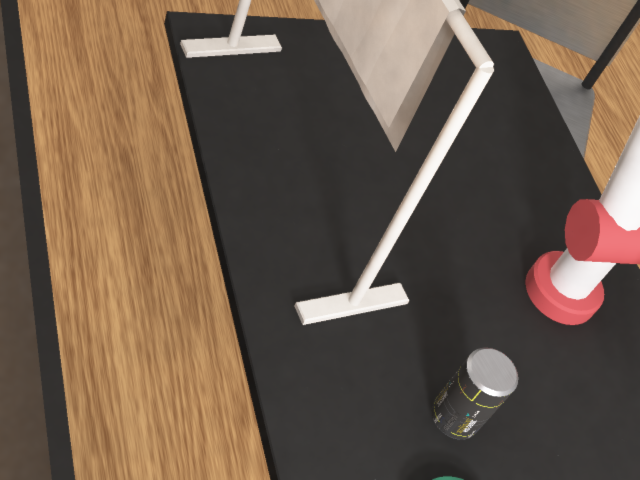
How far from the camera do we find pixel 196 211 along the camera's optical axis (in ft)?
8.392

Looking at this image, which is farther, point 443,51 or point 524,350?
point 524,350

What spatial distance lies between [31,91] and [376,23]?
5.560 ft

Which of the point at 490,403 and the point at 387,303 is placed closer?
the point at 490,403

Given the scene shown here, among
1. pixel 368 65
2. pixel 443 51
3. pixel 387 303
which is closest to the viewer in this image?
pixel 443 51

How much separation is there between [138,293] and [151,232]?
0.186m

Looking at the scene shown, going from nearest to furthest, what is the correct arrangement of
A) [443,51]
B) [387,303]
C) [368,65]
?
[443,51] → [368,65] → [387,303]

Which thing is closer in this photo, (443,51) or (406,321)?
(443,51)

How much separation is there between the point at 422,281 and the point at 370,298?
9.9 centimetres

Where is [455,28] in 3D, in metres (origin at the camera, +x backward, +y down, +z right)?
(-1.038, -0.218, 0.139)

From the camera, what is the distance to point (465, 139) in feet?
5.299

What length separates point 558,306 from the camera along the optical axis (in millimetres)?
1411

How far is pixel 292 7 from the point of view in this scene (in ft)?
10.367

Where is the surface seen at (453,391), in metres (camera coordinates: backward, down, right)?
(-1.220, 0.183, 0.162)

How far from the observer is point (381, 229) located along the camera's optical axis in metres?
1.446

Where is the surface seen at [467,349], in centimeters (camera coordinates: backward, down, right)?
(-135.9, 14.8, 19.9)

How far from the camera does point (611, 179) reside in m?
1.309

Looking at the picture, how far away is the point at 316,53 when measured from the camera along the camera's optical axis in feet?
5.370

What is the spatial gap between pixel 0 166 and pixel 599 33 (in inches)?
64.74

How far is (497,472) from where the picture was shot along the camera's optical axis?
1256mm

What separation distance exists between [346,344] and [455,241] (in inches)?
10.58

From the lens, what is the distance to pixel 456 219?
4.925 ft

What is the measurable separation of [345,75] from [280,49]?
0.369ft
